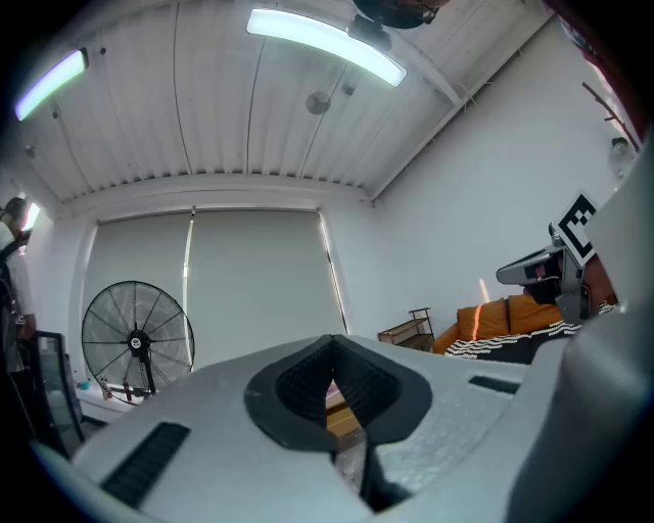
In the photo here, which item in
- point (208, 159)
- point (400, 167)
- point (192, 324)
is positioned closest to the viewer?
point (192, 324)

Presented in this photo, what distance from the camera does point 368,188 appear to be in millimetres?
2546

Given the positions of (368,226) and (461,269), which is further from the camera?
(368,226)

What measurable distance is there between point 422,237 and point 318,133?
1.865 meters

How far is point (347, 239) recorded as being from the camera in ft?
6.837

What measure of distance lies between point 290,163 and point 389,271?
203.9cm

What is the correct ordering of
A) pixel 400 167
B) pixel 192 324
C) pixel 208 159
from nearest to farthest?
1. pixel 192 324
2. pixel 208 159
3. pixel 400 167

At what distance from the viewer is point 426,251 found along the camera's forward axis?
1.875 m

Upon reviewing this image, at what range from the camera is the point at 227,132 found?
3.791 feet

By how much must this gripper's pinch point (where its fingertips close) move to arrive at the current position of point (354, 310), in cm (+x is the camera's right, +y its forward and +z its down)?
(28.8, 161.2, 52.9)

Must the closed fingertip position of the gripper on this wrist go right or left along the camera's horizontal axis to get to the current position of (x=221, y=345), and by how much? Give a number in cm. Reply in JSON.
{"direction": "left", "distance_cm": 106.6}

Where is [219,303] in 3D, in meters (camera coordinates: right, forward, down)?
(-1.126, 1.368, 0.456)

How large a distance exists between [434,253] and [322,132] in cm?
202.7

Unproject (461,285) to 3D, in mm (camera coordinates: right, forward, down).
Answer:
(1566, 1479, 304)

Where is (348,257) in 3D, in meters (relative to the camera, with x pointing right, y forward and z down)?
(0.264, 1.971, -0.024)

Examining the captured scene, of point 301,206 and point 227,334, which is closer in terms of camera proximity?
point 227,334

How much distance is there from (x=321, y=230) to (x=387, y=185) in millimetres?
1380

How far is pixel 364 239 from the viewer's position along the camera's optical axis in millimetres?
2215

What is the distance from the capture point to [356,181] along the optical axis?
93.36 inches

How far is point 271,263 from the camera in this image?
176.1 cm

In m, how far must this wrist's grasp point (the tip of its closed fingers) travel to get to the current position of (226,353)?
1.739

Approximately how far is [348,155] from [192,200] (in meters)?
2.115

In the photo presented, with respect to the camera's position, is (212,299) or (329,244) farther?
(329,244)

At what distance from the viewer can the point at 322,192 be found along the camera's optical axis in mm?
2167

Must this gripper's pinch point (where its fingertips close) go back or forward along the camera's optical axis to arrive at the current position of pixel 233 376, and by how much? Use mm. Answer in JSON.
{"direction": "back", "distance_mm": 53}

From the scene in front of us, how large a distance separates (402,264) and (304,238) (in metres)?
1.511

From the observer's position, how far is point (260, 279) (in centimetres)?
164.2
